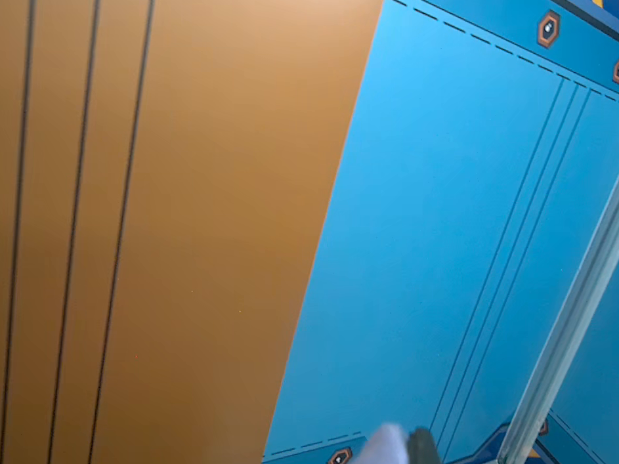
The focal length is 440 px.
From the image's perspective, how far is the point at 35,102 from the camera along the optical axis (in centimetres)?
39.5

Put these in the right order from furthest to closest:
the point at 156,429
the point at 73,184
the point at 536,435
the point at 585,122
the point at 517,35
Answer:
the point at 536,435
the point at 585,122
the point at 156,429
the point at 517,35
the point at 73,184

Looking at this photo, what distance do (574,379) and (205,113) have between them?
84.0cm

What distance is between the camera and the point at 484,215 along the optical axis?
63.0cm

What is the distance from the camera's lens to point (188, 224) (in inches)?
18.89

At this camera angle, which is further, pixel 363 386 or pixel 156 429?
pixel 363 386

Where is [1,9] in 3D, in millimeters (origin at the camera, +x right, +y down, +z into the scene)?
(-211, -150, 362)

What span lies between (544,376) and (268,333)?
63.4 centimetres

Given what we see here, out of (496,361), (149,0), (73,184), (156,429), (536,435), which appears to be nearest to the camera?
(149,0)

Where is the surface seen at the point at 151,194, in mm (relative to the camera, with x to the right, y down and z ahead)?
(-140, -34, 454)

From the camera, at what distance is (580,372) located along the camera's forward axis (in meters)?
0.814

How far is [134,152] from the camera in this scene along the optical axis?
1.421ft

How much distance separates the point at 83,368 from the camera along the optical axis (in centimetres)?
51.1

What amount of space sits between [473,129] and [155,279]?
409 mm

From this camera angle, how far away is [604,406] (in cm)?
76.8

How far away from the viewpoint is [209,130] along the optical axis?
44.4 cm

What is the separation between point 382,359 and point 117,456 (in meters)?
0.341

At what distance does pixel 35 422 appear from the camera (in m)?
0.521

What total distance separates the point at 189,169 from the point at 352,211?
189mm

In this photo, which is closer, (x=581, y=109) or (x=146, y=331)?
(x=146, y=331)

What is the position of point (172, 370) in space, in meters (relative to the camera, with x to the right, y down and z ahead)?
(-0.142, 0.142, 0.551)

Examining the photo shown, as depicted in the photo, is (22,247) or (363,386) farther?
(363,386)

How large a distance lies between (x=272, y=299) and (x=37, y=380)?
0.226m
